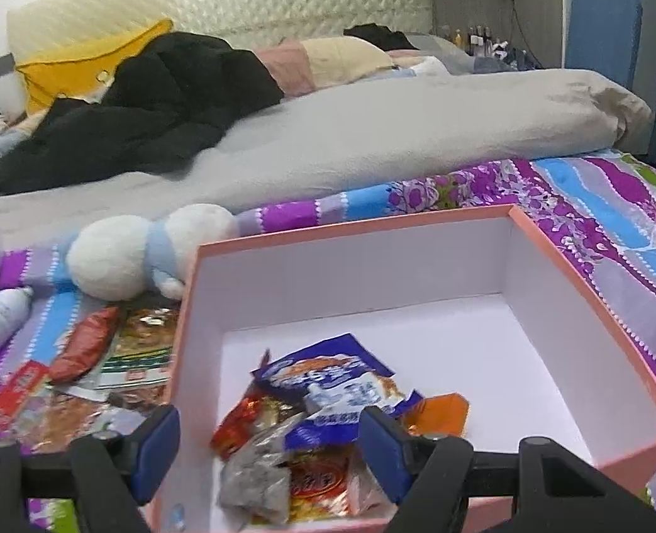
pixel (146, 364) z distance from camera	18.2 inches
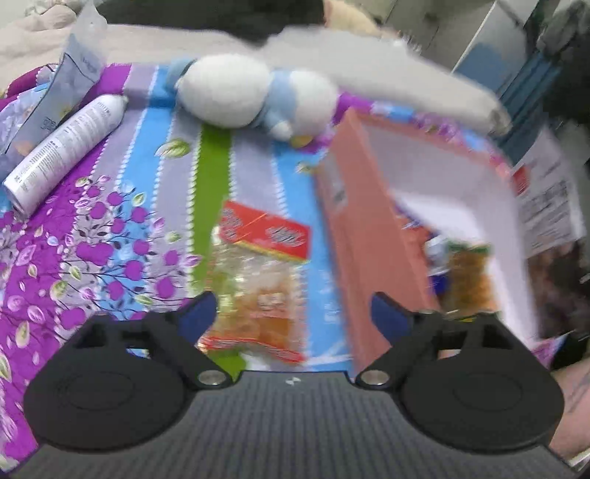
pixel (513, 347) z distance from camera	2.4 inches
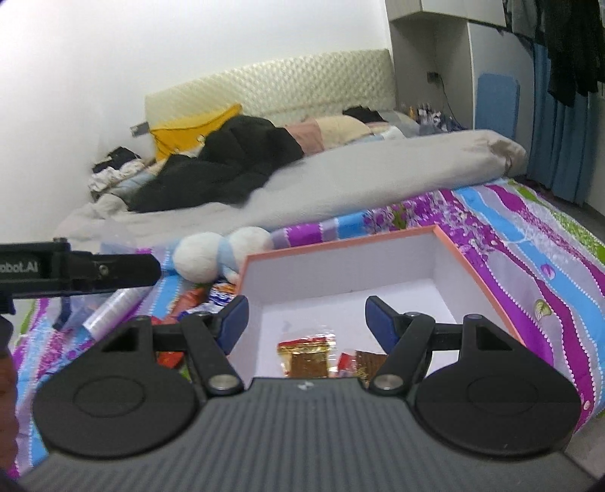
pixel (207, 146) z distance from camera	38.2 inches
